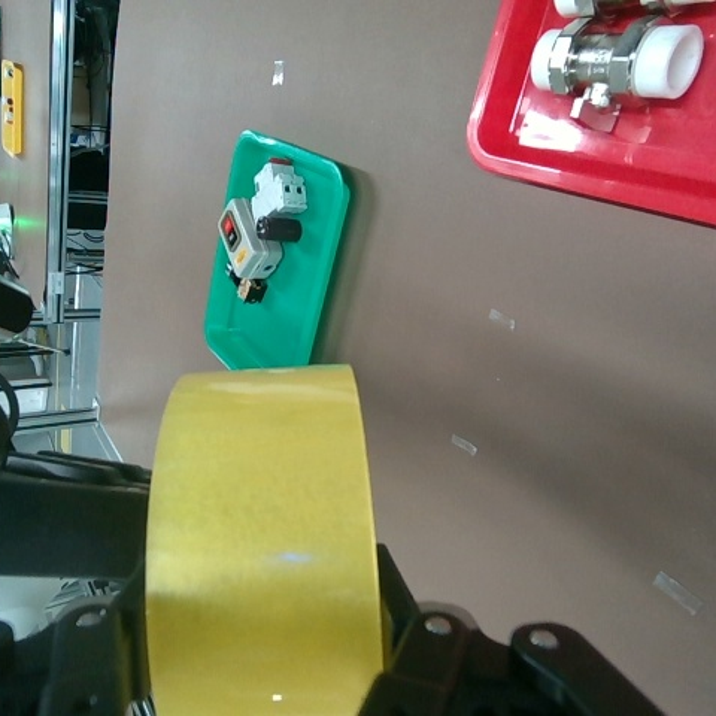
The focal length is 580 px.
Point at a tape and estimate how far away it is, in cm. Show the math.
Location: (263, 607)
Edges: (146, 550), (374, 538)
Span in the image = sqrt((374 - 146)**2 + (550 - 538)**2) = 228 px
Physical span ~ 4.9 cm
Distance from the camera = focal length * physical span / span in the image = 580 * 4.9 / 228 = 12.5 cm
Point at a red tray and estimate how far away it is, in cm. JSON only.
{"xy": [697, 157], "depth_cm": 37.4}
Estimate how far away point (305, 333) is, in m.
0.729
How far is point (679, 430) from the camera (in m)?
0.400
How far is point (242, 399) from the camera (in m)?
0.149
